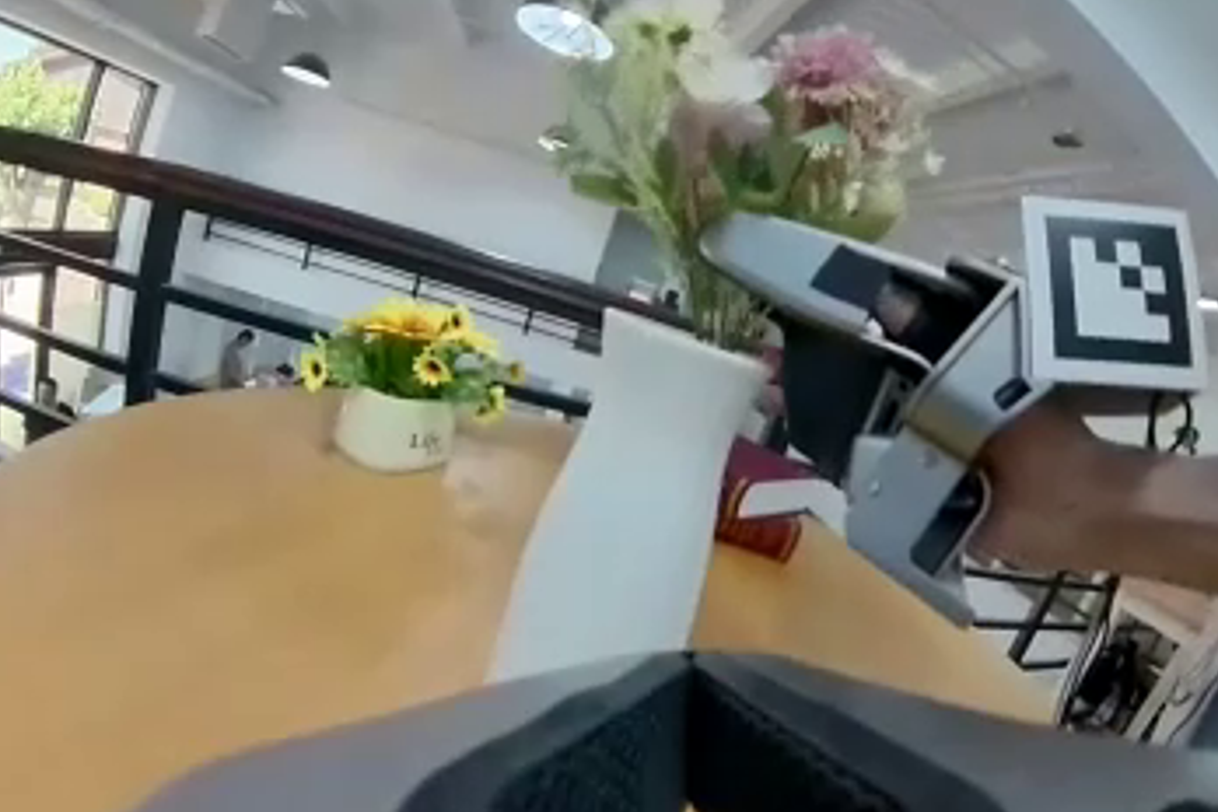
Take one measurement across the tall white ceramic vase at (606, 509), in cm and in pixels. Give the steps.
True size: about 7.4 cm
Edge pixels: (550, 493), (712, 541)
Apparent size = sqrt((712 - 550)^2 + (541 - 493)^2) = 169 px
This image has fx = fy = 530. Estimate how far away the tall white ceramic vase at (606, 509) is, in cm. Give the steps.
Distance from the camera = focal length * true size / apparent size = 530 * 7.4 / 169 = 23.2 cm
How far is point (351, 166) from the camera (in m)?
4.764
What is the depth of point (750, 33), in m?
3.912
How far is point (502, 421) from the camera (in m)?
0.759
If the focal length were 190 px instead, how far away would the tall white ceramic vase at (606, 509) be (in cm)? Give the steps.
Distance from the camera = focal length * true size / apparent size = 190 * 7.4 / 169 = 8.3 cm
